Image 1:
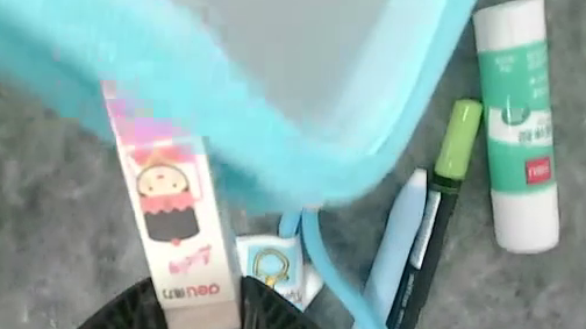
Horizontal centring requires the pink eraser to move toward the right.
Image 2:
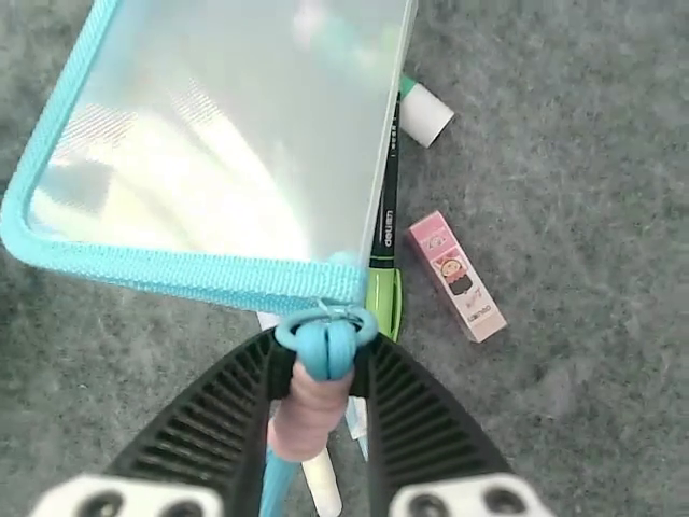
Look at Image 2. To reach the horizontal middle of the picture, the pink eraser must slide left.
